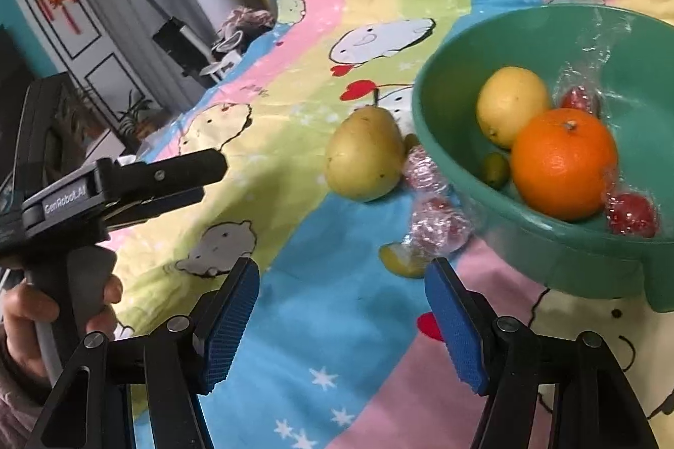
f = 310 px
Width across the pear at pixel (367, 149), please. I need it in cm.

Somewhere near 5 cm.

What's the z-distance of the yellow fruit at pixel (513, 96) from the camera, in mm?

166 mm or so.

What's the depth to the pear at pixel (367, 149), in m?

I'd estimate 0.19 m.

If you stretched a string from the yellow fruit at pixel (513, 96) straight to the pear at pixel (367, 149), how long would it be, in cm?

Roughly 10 cm.

